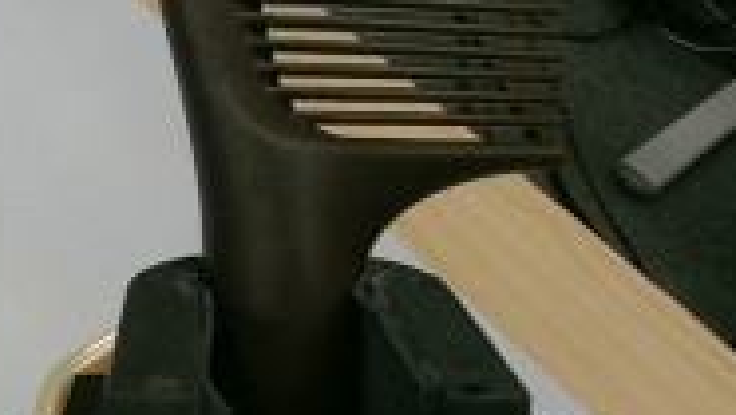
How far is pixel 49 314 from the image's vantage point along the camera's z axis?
0.294 metres

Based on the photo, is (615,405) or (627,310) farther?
(627,310)

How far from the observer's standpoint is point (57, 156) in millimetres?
340

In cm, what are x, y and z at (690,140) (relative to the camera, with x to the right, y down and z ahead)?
(49.8, -10.1, 148.7)

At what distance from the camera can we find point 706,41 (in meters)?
1.705

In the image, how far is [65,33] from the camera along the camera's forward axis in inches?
15.20

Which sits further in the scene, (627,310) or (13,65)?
(627,310)

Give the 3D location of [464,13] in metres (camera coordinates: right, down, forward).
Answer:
(0.009, -0.019, 0.090)

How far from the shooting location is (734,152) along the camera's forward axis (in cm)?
153.6

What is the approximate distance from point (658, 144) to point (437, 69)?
4.737 ft

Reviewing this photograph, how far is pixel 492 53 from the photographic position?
91 millimetres

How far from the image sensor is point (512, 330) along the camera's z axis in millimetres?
374

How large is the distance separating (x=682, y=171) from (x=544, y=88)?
1452mm

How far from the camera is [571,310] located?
0.393 meters

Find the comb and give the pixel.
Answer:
(362, 25)

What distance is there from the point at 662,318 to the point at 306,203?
0.353 metres

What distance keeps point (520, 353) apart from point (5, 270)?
7.83 inches
